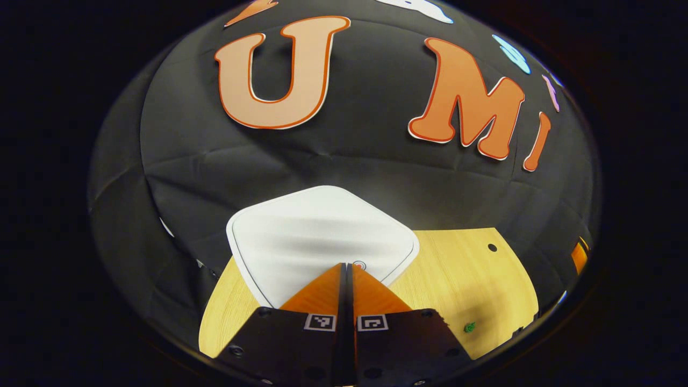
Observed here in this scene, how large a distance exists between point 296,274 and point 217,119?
42.6cm

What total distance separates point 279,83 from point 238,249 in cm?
33.8

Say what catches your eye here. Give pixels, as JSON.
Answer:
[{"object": "small round button", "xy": [362, 264]}]

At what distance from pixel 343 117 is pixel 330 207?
203 mm

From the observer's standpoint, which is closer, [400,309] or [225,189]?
[400,309]

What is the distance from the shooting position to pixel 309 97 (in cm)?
26.6

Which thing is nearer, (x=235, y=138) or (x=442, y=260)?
(x=235, y=138)

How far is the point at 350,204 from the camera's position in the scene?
28.1 centimetres

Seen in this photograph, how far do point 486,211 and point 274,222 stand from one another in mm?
762

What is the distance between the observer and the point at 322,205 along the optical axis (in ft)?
0.90

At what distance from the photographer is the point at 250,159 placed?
0.38m

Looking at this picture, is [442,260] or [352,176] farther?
[442,260]

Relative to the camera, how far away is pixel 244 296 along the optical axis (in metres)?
0.34

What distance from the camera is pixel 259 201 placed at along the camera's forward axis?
499mm

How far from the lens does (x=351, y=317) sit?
0.07 meters

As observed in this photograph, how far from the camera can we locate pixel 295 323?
58 mm

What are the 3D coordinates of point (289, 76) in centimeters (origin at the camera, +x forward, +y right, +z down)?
(24.0, -10.7, -27.0)

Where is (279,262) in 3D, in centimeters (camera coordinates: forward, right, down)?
(16.4, -6.9, 7.7)
